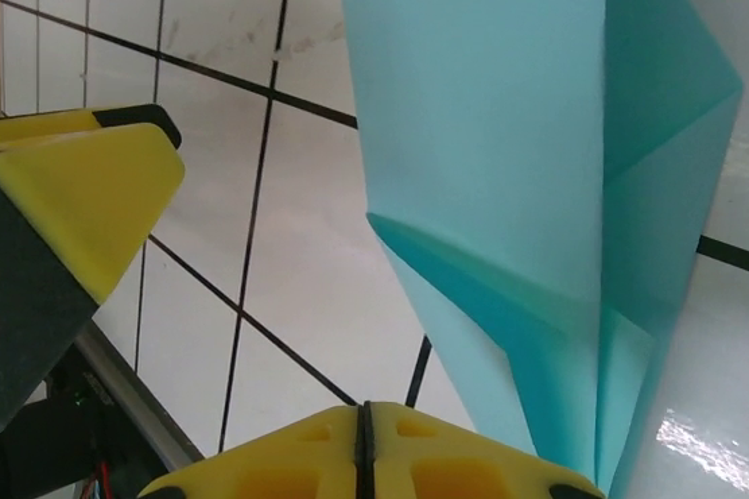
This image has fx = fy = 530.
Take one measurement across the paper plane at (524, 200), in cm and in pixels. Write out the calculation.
True size ≈ 10.1 cm
Edge pixels: (370, 220), (719, 177)
Size in the image = √((719 - 370)² + (220 - 177)²) = 352 px
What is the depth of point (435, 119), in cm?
15.3
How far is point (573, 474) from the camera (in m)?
0.07
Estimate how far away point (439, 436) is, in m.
0.08
